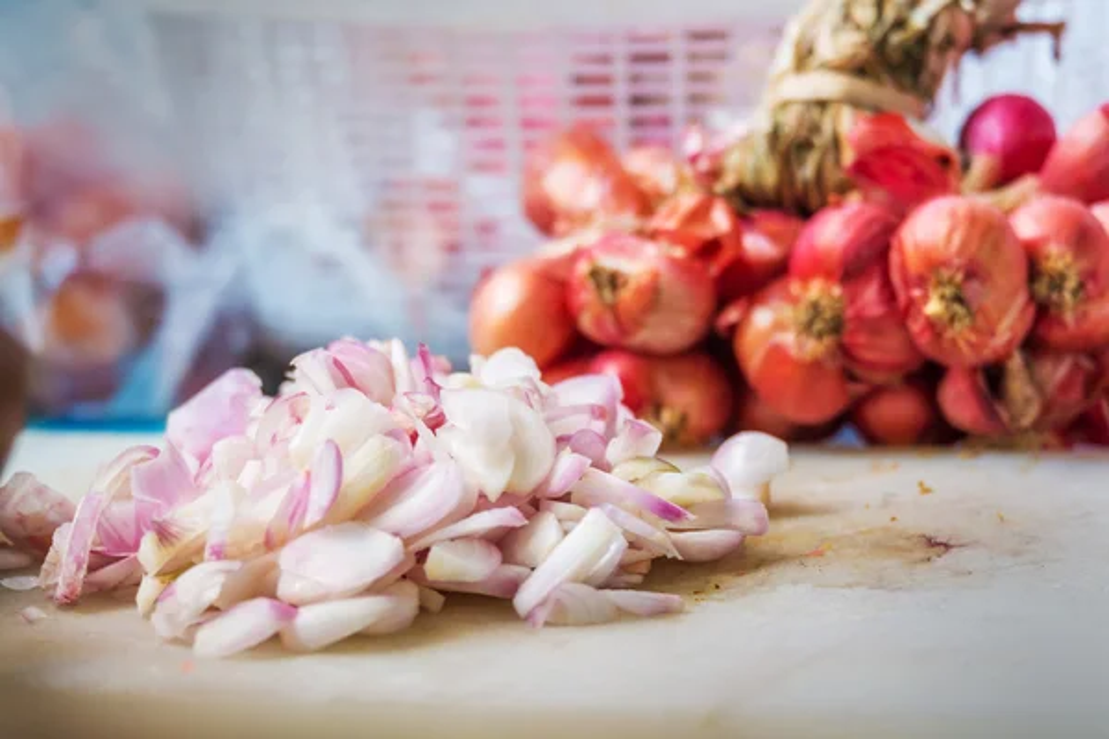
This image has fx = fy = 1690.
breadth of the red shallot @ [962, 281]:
3cm.
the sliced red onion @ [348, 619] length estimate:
2cm.
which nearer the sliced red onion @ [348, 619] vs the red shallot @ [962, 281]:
The sliced red onion.
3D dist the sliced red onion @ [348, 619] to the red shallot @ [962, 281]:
19cm.
